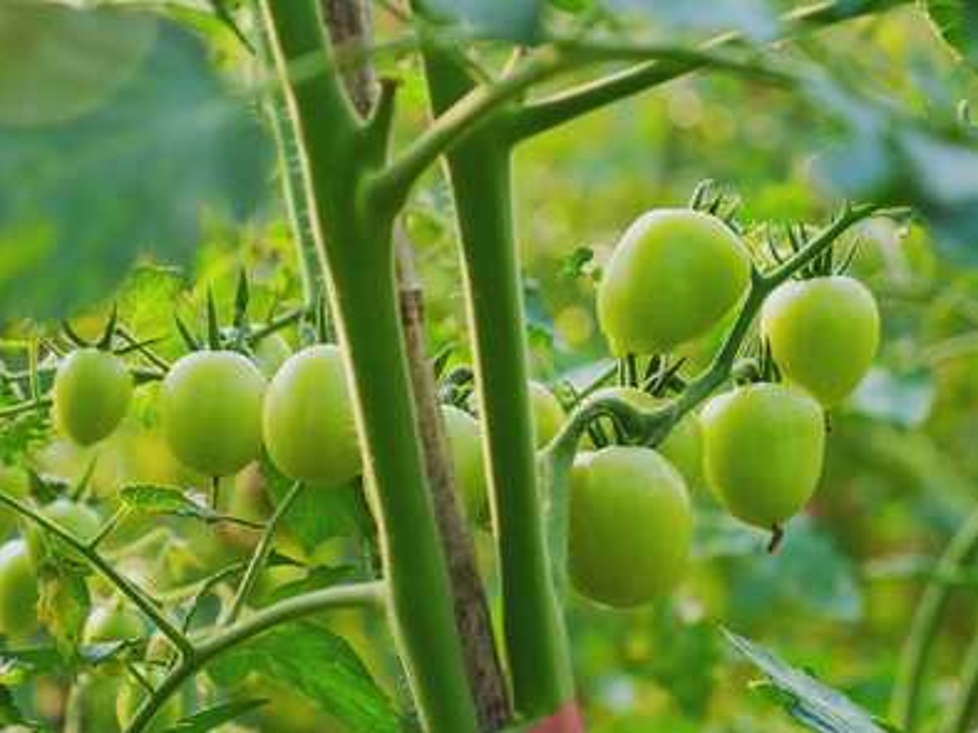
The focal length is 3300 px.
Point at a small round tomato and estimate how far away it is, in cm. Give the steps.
Position in the image: (626, 525)
Opposite edges: (626, 448), (626, 607)
Span in pixels = 607 - 448 = 159 px
Real span: about 4.4 cm
Depth = focal length * real span / span in pixels = 3300 * 4.4 / 159 = 91.3 cm
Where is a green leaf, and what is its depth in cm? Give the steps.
Position in the image: (316, 677)
Opposite edges: (244, 644), (400, 719)
Span in pixels = sqrt((400 - 244)^2 + (719 - 644)^2) = 173 px
Real span: about 5.6 cm
Depth = focal length * real span / span in pixels = 3300 * 5.6 / 173 = 106.8 cm
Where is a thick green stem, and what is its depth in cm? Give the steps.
Position in the image: (505, 398)
Opposite edges: (455, 60), (544, 711)
Span in pixels = sqrt((544 - 455)^2 + (711 - 60)^2) = 657 px
Real span: about 17.3 cm
Depth = focal length * real span / span in pixels = 3300 * 17.3 / 657 = 86.9 cm
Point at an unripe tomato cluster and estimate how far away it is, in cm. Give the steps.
Position in the image: (733, 423)
Opposite edges: (619, 607), (763, 279)
Span in pixels = sqrt((763 - 619)^2 + (607 - 279)^2) = 358 px
Real span: about 10.4 cm
Depth = focal length * real span / span in pixels = 3300 * 10.4 / 358 = 95.9 cm
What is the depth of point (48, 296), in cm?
74.6
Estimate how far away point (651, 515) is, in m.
0.92
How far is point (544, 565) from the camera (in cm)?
87.2
